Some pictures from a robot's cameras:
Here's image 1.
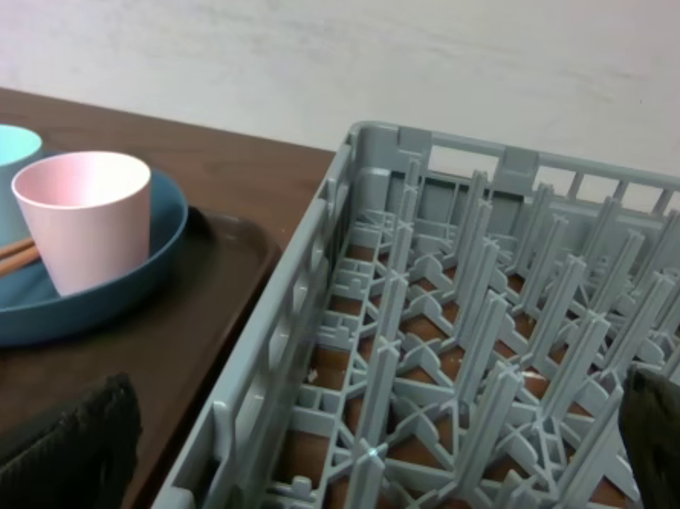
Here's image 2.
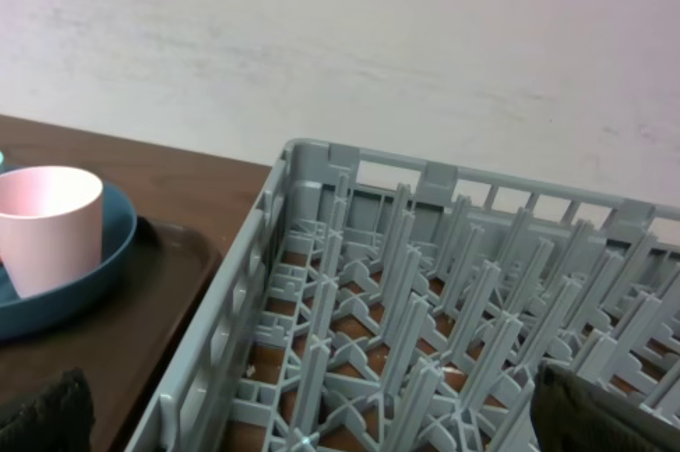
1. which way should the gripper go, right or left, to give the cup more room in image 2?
right
